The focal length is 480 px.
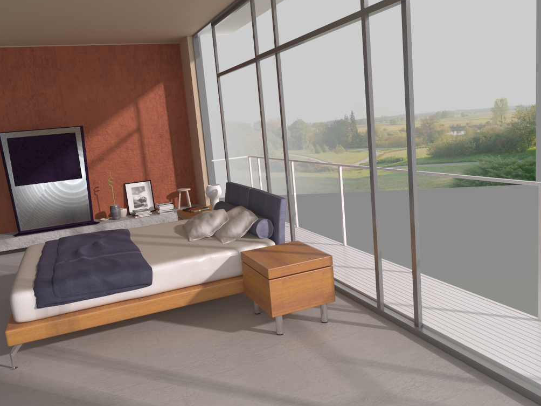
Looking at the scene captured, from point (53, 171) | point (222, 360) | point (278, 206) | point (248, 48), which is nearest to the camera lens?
point (222, 360)

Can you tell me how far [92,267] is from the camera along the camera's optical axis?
399 centimetres

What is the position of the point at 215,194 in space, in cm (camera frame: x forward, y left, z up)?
(615, 71, 11)

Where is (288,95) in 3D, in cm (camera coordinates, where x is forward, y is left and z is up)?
(2463, -93, 556)

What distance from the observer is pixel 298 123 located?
24744 millimetres

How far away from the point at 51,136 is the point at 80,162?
1.86ft

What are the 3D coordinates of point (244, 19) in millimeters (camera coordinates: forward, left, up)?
(7037, 377, 2701)

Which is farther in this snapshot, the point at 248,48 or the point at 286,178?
the point at 248,48

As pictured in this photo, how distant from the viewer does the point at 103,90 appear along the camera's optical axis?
801cm

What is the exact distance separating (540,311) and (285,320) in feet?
6.32

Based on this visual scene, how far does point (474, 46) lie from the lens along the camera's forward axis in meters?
21.8

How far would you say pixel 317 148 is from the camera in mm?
24723

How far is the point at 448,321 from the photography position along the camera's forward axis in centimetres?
357

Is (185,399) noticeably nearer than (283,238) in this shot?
Yes

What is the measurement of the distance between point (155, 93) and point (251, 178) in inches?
87.9

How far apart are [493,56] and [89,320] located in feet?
74.1

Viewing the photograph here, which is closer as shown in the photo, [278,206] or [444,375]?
[444,375]

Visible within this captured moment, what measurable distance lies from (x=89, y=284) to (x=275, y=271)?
148 cm

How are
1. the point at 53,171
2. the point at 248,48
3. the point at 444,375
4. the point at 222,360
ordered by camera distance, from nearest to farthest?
1. the point at 444,375
2. the point at 222,360
3. the point at 53,171
4. the point at 248,48

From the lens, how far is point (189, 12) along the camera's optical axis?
6.29 meters

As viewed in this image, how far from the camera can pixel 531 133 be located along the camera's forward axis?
21.8 m

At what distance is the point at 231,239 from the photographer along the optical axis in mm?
4562

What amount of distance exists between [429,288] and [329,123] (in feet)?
67.8
